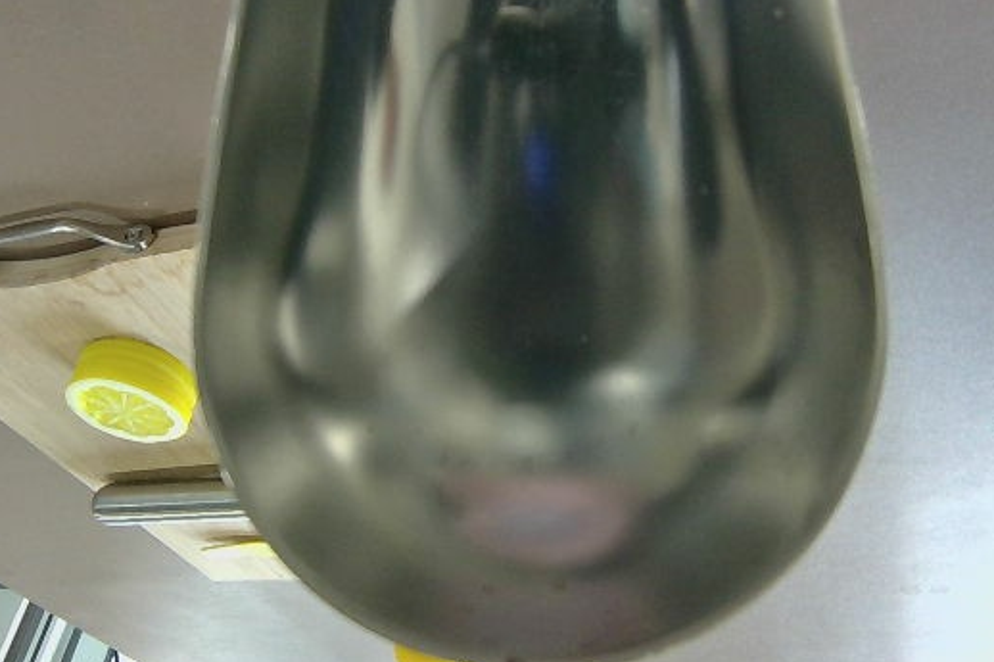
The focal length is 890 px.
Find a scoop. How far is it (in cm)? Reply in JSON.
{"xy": [538, 329], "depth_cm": 12.1}
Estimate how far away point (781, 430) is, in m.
0.13
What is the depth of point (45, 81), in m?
0.33
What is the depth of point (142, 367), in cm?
41.7
